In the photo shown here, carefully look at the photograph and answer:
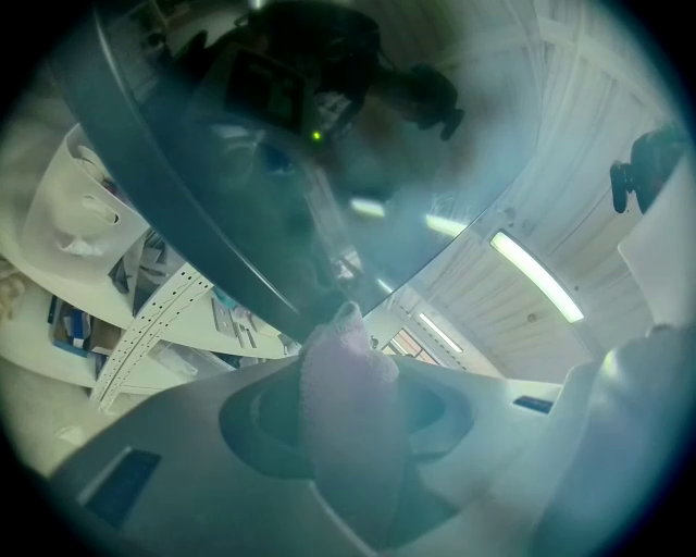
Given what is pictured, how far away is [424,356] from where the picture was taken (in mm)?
4071

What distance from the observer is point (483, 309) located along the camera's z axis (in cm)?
237.7

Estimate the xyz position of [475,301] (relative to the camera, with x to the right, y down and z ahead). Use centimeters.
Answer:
(223.6, 48.8, 243.5)

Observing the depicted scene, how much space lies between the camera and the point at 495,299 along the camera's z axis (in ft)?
6.781

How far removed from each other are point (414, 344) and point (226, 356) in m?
4.546

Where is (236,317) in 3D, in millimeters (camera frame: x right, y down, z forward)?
(-624, 241, 802)

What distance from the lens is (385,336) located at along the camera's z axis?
4289 millimetres

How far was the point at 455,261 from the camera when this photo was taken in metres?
2.319

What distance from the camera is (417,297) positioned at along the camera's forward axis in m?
3.831

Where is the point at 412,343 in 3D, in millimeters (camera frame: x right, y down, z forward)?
(1813, 1943, 4236)

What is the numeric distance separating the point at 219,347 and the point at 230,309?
0.292 metres

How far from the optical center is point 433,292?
3229 mm

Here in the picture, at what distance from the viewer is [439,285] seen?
294.3cm

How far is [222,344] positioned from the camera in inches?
22.34

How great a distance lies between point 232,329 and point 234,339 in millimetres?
64
